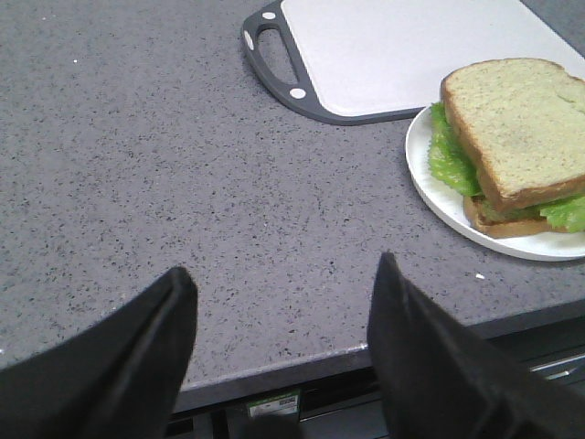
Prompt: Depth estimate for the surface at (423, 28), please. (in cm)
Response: 51.9

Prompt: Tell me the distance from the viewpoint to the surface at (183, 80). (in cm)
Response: 45.4

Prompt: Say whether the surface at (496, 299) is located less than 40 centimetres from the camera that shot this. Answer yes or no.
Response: yes

